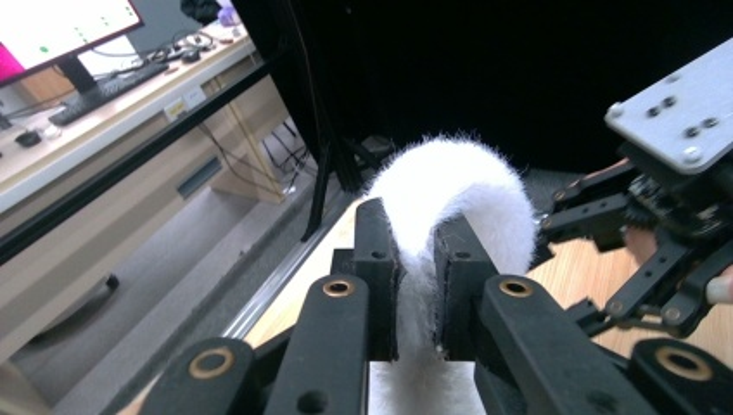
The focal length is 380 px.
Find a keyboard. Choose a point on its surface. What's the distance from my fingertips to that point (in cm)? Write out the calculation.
Where the fingertips would meet: at (398, 232), depth: about 11.4 cm
Keyboard: at (114, 87), depth: about 140.0 cm
Ahead = object depth - fingertip depth = 140.0 - 11.4 = 128.6 cm
Right of the fingertips: about -95.8 cm
Down from the fingertips: about -46.2 cm
Straight-line distance = sqrt(ahead^2 + right^2 + down^2) = sqrt(128.6^2 + (-95.8)^2 + (-46.2)^2) = 166.9 cm
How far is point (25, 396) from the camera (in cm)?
126.9
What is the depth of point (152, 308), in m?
1.54
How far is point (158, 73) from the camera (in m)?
1.45
